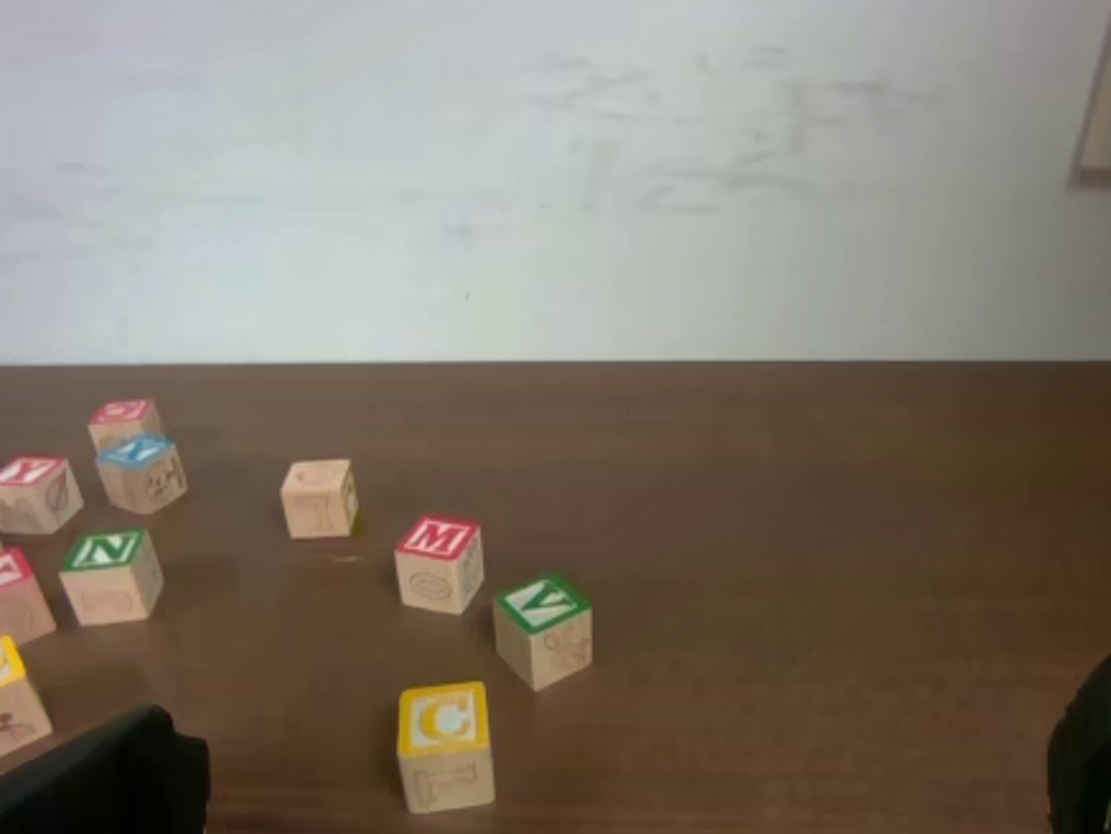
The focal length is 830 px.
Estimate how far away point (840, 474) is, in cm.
48.4
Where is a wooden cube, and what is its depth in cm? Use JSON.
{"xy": [443, 550], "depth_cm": 36.9}
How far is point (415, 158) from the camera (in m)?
0.556
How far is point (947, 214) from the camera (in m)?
0.572
